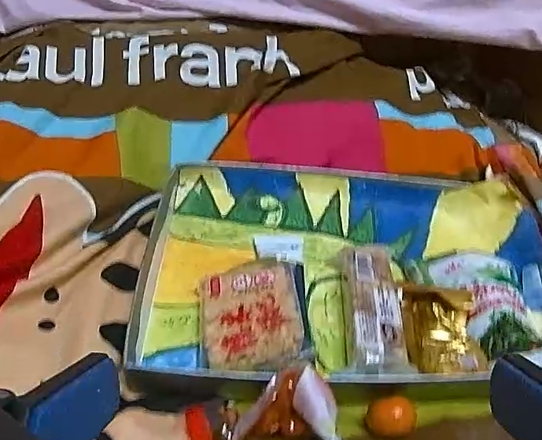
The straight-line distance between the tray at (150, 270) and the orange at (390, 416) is 8.4 in.
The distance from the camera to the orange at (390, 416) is 13.7 in.
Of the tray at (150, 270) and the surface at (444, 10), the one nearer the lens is the tray at (150, 270).
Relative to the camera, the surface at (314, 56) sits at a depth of 25.5 in.
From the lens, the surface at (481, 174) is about 24.2 in away.
